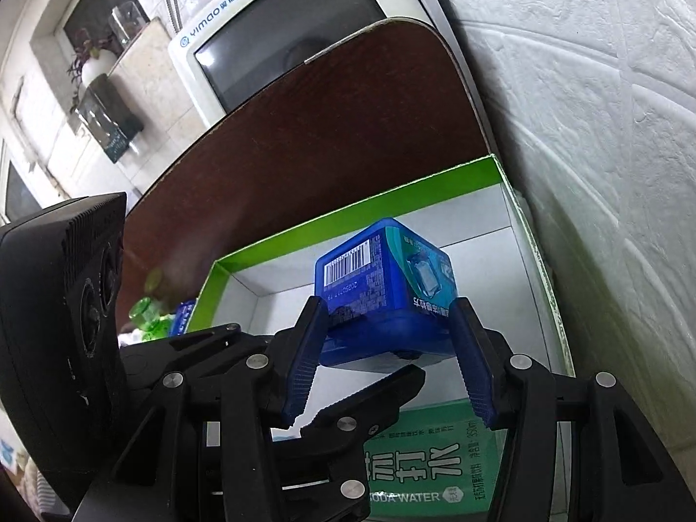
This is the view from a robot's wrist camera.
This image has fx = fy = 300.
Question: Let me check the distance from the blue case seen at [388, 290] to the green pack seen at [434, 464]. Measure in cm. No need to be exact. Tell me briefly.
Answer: From the blue case seen at [388, 290] to the green pack seen at [434, 464] it is 12cm.

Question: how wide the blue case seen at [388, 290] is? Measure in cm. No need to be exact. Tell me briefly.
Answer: For the blue case seen at [388, 290], the width is 6cm.

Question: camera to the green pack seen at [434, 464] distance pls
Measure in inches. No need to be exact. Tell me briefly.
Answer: The green pack seen at [434, 464] is at a depth of 5in.

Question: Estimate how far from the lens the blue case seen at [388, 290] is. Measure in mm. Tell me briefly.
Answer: Seen from the camera, the blue case seen at [388, 290] lies at a depth of 109mm.

